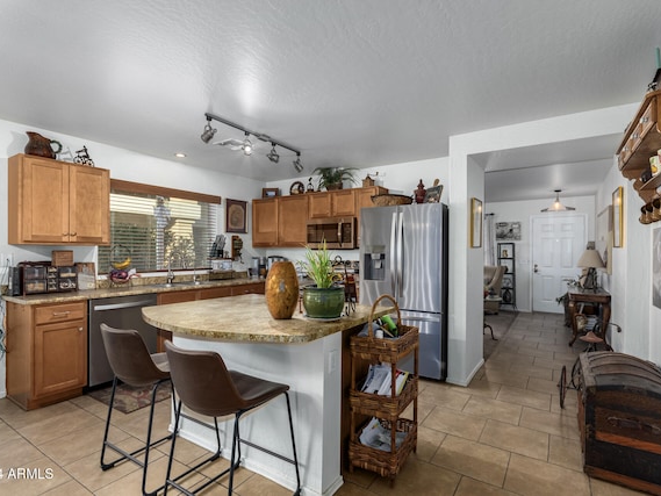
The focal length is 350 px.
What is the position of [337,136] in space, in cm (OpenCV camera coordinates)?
(8, -114, 361)

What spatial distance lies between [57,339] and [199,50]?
2.73 metres

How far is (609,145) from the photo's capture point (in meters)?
3.09

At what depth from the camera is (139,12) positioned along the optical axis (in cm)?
179

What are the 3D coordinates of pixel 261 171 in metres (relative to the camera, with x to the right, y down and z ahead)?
(-1.00, -1.13, 5.23)

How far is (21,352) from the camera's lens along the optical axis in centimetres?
312

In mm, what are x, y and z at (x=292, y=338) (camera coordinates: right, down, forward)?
(-167, 401, 1574)

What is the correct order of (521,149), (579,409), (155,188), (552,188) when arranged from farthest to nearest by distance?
(552,188)
(155,188)
(521,149)
(579,409)

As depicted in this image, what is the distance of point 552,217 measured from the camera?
7.27 metres

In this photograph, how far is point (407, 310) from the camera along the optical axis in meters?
3.65

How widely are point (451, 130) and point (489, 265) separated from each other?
5237mm

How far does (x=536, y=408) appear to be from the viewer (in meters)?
2.96

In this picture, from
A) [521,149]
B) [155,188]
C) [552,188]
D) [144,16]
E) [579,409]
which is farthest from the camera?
[552,188]

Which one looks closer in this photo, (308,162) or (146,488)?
(146,488)

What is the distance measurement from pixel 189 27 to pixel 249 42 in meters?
0.31

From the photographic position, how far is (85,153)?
3770 millimetres

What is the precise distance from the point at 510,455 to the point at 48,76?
13.1 ft

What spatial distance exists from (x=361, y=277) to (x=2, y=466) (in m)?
3.10

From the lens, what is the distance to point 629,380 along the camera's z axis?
202 cm

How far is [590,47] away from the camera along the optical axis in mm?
1980

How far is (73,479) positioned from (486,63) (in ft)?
11.6

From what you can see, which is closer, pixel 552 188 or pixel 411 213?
pixel 411 213

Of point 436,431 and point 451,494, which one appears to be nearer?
point 451,494
